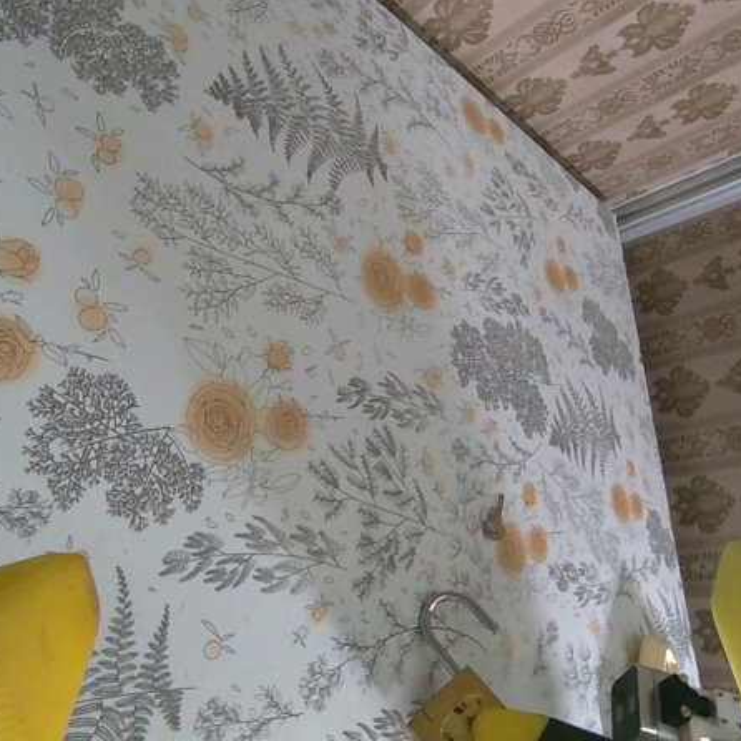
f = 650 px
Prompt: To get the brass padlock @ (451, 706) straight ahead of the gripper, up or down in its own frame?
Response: down

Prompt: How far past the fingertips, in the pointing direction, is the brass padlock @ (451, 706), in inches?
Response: approx. 6.5 inches

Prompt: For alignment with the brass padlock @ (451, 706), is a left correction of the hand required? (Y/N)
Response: N

